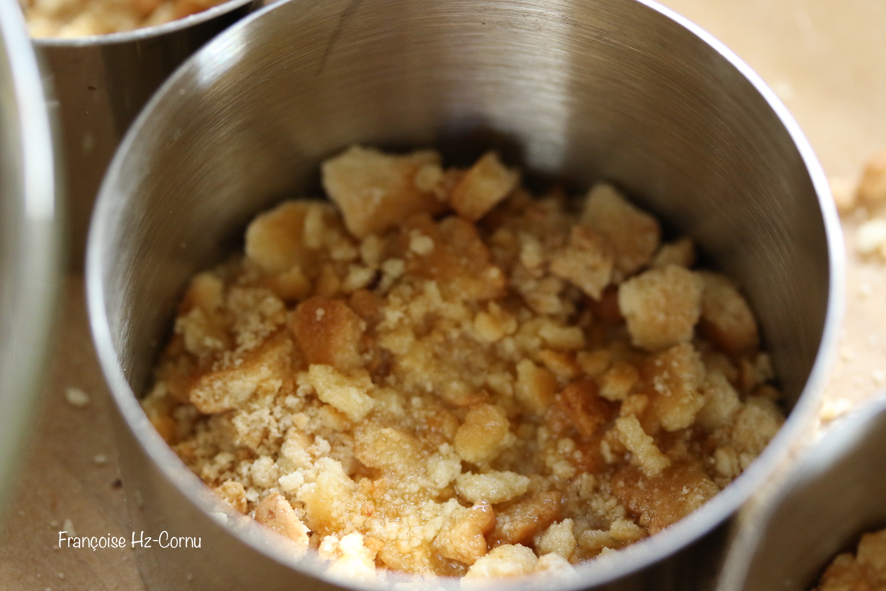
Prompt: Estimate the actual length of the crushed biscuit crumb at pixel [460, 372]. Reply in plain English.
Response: About 73 millimeters.

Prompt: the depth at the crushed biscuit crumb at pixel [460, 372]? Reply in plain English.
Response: Roughly 157 millimeters from the viewpoint.

